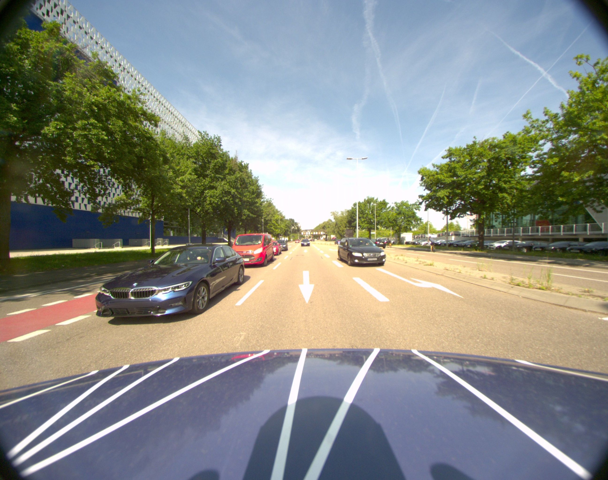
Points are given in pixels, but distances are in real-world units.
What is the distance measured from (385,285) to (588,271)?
11760mm

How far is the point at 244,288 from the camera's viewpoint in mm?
7388

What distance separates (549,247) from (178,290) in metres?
28.8

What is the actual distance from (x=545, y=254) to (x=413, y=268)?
16.5 metres

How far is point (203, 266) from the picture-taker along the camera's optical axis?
598 cm

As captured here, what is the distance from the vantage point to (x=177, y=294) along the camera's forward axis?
13.4ft

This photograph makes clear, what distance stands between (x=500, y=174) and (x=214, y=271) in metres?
27.5

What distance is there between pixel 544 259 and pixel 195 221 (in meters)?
32.8

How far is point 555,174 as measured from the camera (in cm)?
1269

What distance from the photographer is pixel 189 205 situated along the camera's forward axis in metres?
22.3

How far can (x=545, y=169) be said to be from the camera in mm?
13369

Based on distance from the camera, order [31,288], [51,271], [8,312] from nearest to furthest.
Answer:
[8,312] → [31,288] → [51,271]

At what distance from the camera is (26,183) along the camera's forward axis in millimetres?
10462

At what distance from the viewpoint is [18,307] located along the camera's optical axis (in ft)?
19.6

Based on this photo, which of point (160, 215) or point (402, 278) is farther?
point (160, 215)

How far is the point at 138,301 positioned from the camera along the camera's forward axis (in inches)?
147

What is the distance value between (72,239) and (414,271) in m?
36.6

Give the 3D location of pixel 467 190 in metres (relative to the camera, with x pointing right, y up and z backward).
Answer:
(15.21, 4.87, -19.97)

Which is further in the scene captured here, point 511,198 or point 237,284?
point 511,198

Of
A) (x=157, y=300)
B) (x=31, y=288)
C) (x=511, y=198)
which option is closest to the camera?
(x=157, y=300)

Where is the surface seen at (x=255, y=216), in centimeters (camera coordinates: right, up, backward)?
(-913, 469, -3946)

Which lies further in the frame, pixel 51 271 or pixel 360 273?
pixel 51 271

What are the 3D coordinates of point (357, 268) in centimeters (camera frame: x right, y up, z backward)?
(275, -136, -1128)
